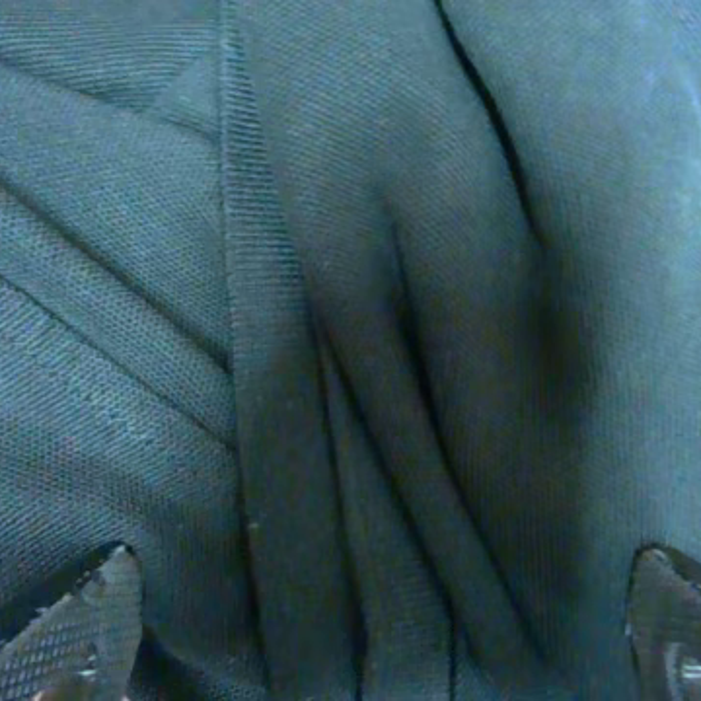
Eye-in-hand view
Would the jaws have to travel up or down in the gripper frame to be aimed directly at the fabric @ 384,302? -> up
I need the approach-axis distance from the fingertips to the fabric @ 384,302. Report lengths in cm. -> 3
